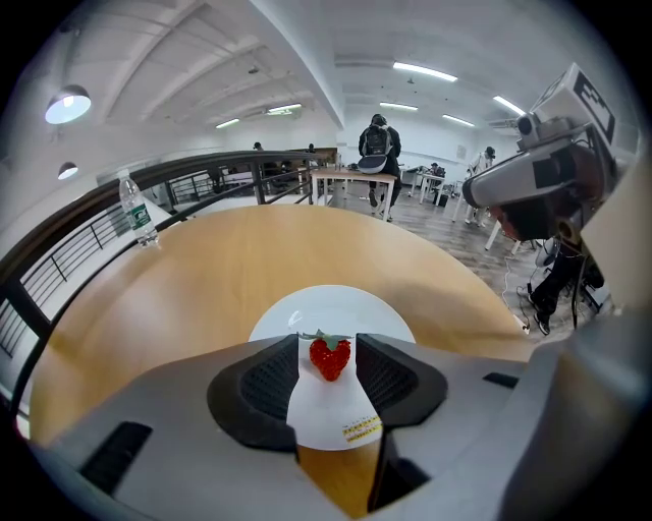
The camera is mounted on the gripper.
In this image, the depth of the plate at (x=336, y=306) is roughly 16.4 cm.
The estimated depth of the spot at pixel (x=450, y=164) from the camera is 397.8 cm.
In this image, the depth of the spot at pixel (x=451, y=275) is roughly 21.2 cm.
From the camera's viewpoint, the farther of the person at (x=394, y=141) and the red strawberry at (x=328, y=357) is the person.
